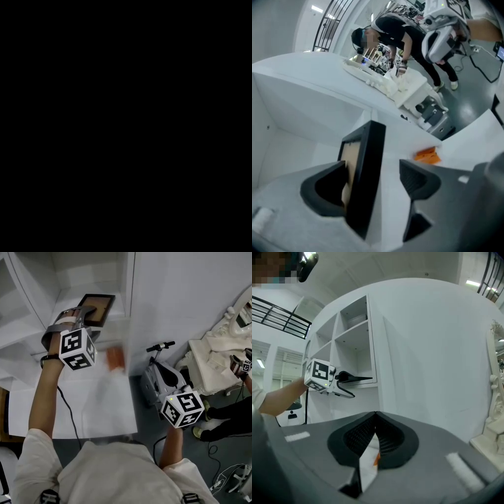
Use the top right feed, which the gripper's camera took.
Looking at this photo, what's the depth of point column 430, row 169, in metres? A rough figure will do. 0.08 m
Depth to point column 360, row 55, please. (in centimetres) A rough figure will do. 428 cm
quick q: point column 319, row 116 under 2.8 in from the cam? no
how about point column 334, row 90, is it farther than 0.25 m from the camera no
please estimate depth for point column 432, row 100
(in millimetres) 1208 mm
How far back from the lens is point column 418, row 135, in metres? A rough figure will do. 0.29 m
